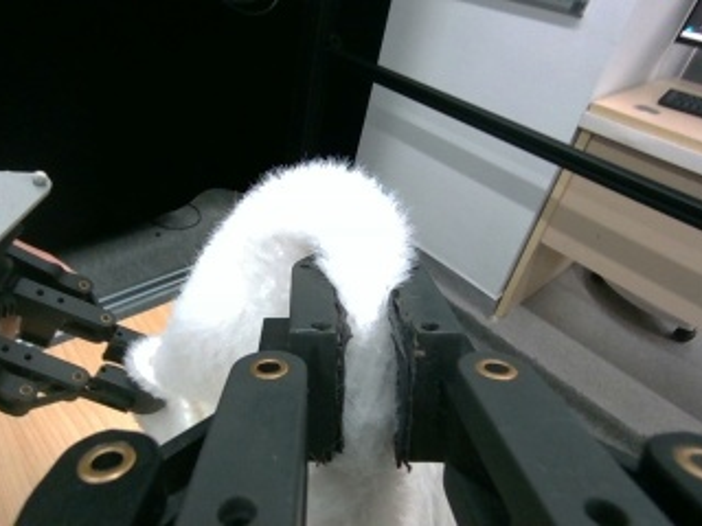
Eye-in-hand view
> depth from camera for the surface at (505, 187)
1.43 m
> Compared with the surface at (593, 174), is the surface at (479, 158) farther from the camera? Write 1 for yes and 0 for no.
1
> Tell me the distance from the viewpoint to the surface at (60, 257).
1.49 m
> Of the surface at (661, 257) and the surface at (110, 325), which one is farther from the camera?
the surface at (661, 257)
